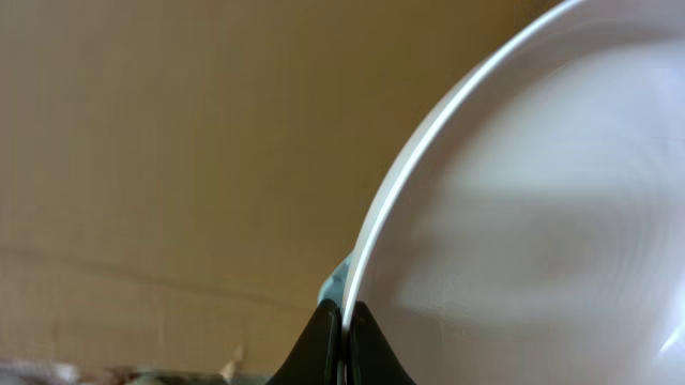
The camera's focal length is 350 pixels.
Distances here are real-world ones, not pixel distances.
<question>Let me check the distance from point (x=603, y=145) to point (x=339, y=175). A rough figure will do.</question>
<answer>roughly 34cm</answer>
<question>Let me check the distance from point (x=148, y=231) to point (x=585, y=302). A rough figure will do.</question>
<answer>roughly 40cm</answer>
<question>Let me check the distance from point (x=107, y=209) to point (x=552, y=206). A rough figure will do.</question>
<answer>roughly 39cm</answer>
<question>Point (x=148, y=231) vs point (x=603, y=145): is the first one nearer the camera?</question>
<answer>no</answer>
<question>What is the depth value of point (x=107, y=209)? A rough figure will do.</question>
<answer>roughly 35cm</answer>
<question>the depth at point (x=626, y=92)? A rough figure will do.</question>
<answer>roughly 12cm</answer>
